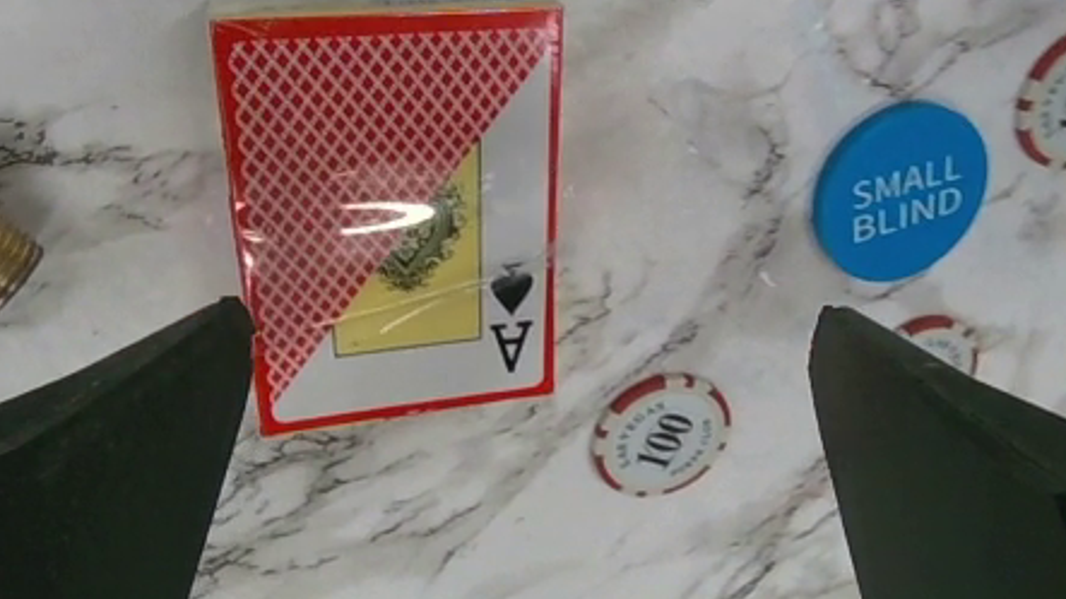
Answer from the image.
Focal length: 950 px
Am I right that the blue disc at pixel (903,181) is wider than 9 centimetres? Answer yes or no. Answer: No
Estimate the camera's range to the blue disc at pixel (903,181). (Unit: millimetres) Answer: About 244 millimetres
